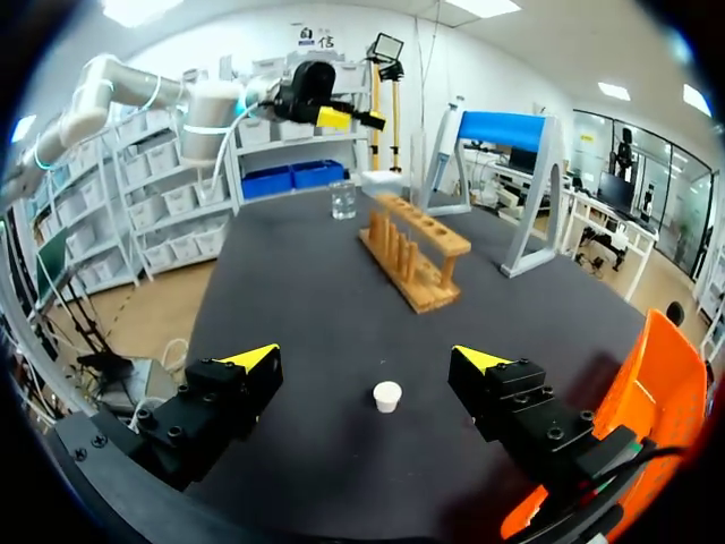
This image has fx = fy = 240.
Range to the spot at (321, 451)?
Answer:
0.149 metres
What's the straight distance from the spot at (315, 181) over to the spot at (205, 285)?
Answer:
1.242 metres
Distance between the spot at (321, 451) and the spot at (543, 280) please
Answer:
0.401 metres
